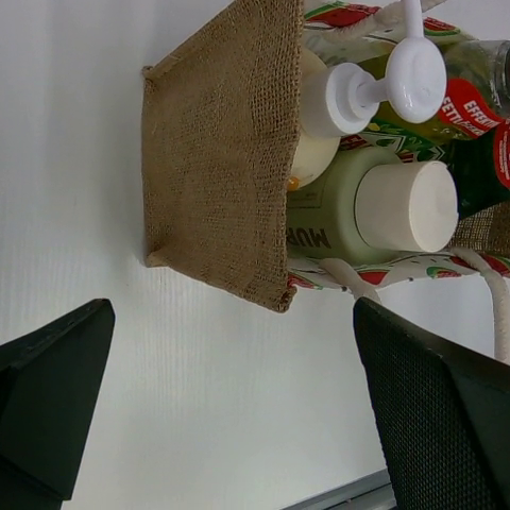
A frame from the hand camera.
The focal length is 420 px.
The width of the white cap seen at (406, 202) is 5.5 cm.
The distance from the white cap seen at (406, 202) to the bag seen at (219, 133) is 9.7 cm.
